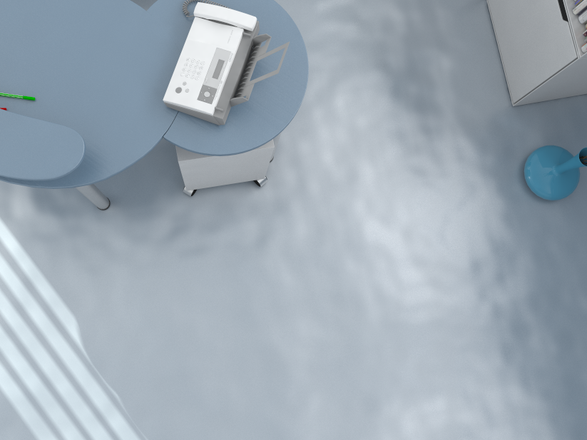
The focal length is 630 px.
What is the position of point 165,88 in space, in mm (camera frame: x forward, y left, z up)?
(2124, 433, 444)

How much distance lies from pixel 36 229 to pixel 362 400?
5.32 ft

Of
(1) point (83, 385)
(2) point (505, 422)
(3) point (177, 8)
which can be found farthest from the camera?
(2) point (505, 422)

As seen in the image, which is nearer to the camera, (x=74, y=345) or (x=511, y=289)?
(x=74, y=345)

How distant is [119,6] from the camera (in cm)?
215

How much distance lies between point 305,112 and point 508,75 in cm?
99

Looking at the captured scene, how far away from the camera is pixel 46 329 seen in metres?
2.69

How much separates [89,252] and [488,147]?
6.25 feet

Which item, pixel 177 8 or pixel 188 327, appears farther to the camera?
pixel 188 327

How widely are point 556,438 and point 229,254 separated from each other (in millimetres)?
1685

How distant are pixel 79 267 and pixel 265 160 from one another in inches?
38.3

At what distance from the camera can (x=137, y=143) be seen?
2.09m

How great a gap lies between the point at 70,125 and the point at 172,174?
2.65ft

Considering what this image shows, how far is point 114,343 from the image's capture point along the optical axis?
2.71 metres

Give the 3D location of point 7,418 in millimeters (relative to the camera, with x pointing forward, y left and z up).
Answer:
(2614, 1206, -836)

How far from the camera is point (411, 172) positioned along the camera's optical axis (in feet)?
9.76

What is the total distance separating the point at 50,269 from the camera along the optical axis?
273 cm

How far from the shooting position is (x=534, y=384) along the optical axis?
2890 mm

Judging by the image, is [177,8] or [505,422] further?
[505,422]

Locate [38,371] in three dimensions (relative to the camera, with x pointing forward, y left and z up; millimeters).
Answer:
(2656, 1090, -649)

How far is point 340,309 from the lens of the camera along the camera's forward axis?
284 cm

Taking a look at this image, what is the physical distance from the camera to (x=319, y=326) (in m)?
2.82

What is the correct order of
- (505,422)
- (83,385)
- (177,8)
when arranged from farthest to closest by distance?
(505,422) > (83,385) > (177,8)
